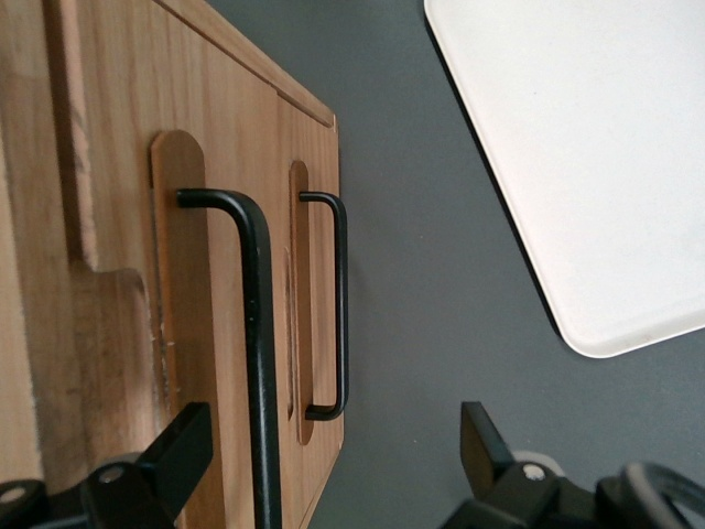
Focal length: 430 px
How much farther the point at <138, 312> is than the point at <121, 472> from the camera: 4.3 centimetres.
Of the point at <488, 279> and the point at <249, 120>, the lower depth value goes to the point at <249, 120>.
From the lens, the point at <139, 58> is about 13.7 centimetres away.
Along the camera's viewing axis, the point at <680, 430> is 39.3 centimetres out.
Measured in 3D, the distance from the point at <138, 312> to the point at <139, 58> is 8.3 centimetres.
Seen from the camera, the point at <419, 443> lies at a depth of 45.0 centimetres.
